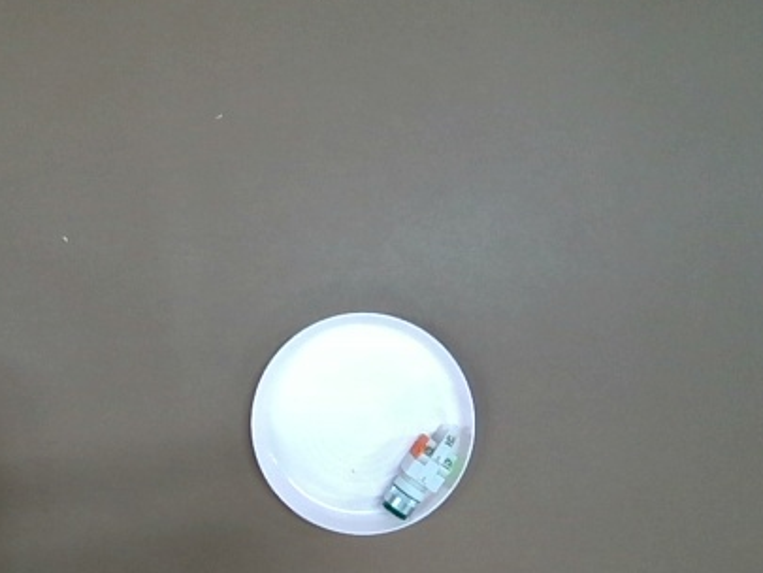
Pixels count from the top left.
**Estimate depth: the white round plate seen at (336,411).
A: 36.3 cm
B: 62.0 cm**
B

